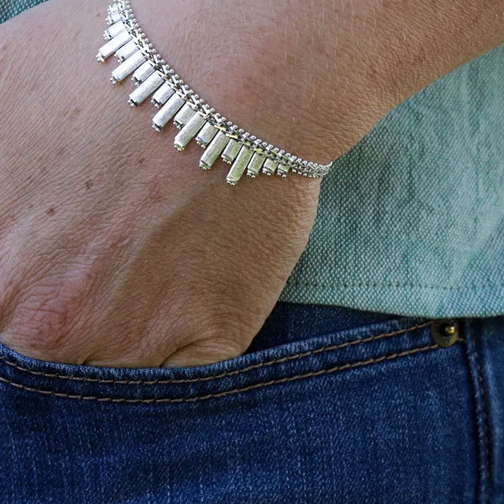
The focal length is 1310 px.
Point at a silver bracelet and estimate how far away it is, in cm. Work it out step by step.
Pixel: (188, 104)
Endpoints: (105, 29), (322, 177)
Size in the image = sqrt((322 - 105)^2 + (177 - 29)^2) = 263 px
Real size: about 5.6 cm
Distance from the camera = focal length * real size / size in the image = 1310 * 5.6 / 263 = 27.9 cm
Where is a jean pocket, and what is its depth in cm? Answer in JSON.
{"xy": [194, 383], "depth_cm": 30.0}
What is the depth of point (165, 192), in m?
0.284
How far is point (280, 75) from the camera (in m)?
0.278
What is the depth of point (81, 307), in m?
0.291
